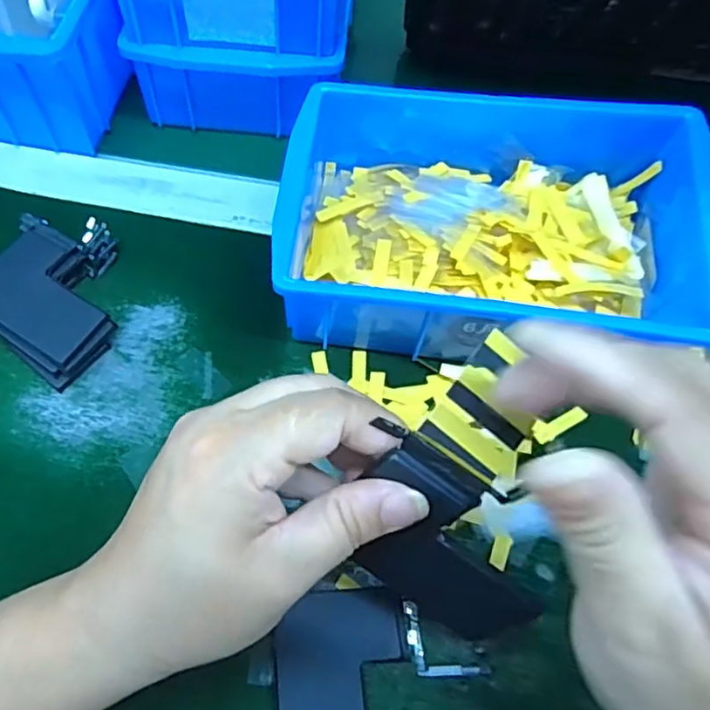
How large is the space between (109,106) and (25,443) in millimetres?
234

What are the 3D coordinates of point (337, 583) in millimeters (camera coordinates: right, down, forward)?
(-11, 105, 277)

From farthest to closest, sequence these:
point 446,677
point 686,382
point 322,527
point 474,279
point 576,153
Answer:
point 576,153
point 474,279
point 446,677
point 322,527
point 686,382

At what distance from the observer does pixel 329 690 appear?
0.255m

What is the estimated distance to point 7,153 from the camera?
14.88 inches

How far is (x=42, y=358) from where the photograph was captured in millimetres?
304

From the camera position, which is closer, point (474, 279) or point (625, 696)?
point (625, 696)

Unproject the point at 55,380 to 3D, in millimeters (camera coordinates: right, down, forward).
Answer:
(-161, 14, 305)

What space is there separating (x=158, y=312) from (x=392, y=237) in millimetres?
136

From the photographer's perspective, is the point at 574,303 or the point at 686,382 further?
the point at 574,303

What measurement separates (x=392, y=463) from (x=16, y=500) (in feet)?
0.669

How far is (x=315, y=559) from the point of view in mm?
181

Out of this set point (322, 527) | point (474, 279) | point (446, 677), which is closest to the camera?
point (322, 527)

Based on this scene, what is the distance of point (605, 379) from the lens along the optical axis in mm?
160

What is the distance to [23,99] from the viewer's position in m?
0.351

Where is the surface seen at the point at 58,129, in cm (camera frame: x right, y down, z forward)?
(-19.1, -14.2, 37.1)

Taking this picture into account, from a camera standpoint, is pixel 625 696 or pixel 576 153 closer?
pixel 625 696

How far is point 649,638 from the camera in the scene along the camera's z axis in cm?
15.2

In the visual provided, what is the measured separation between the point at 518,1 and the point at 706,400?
0.314 metres

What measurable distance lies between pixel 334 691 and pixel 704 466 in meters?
0.179

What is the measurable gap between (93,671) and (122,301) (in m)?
0.218

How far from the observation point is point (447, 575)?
0.279 meters

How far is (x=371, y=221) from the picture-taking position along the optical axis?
1.137 feet
